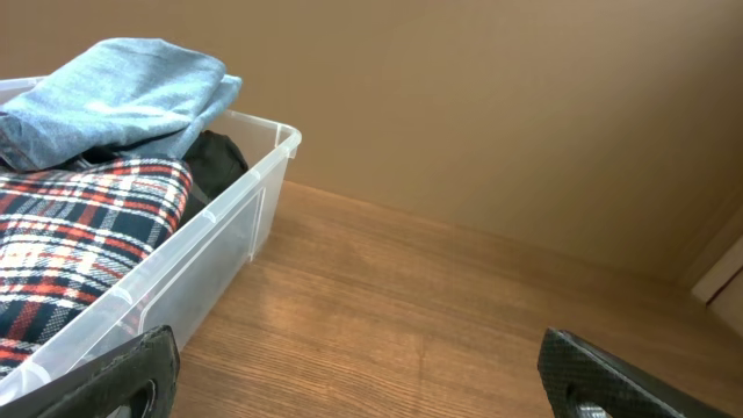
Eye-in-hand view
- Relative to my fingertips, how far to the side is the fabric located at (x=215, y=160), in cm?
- 16.2 cm to the left
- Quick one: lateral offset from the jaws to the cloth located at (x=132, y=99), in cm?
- 23.9 cm to the left
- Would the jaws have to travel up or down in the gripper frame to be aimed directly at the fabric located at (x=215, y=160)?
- down
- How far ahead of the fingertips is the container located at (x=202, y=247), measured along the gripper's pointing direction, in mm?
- ~131 mm
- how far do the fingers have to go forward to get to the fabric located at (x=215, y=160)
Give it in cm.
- ~30.5 cm
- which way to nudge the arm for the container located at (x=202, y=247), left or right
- left
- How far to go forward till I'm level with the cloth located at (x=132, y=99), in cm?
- ~31.3 cm
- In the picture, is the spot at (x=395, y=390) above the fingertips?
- no
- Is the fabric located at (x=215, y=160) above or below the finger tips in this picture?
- above
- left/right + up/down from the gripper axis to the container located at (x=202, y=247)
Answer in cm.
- 10.5 cm to the left, 5.0 cm down
